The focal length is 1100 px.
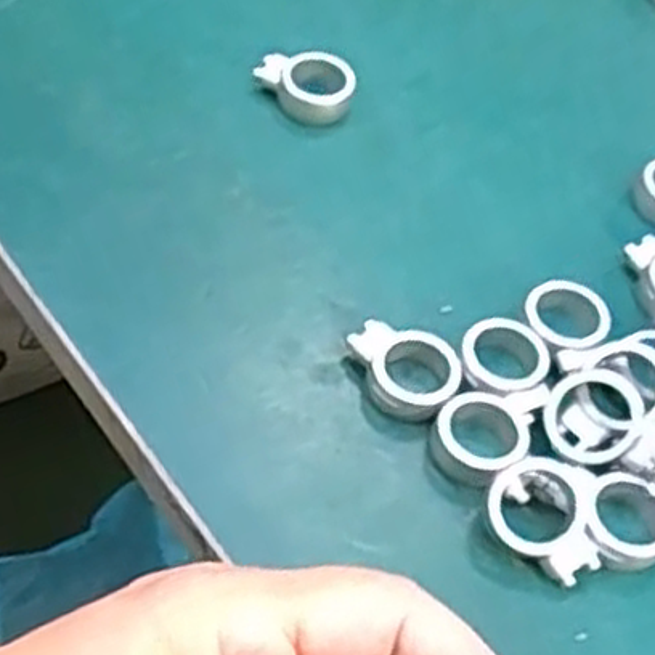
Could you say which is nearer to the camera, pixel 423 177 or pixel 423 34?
pixel 423 177

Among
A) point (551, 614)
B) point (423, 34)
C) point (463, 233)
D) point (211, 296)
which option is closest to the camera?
point (551, 614)

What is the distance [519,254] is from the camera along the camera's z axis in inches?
14.51

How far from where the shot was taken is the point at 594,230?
379 mm

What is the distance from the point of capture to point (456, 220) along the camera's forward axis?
14.75 inches

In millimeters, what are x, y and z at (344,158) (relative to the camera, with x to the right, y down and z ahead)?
(5, -56, 384)

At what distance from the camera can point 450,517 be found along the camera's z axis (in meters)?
0.304

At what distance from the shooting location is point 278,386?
1.050ft

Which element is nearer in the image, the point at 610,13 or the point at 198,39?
the point at 198,39

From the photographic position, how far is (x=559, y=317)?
0.351 meters

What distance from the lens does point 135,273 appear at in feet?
1.113

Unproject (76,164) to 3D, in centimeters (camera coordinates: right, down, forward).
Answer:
(-8.2, -5.3, 35.8)

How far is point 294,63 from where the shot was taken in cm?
39.3

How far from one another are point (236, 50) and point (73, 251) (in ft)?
0.361

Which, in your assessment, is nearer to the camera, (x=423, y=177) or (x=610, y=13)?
(x=423, y=177)

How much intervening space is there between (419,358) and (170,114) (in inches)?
4.94

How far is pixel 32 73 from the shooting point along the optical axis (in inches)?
15.03

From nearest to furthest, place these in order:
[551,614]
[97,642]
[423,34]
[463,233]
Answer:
1. [97,642]
2. [551,614]
3. [463,233]
4. [423,34]

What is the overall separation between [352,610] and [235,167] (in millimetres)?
201

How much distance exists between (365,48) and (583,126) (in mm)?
82

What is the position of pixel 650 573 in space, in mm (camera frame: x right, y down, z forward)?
(87, 67, 303)

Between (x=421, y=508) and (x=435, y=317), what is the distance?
0.069 meters

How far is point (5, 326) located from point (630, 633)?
777 mm
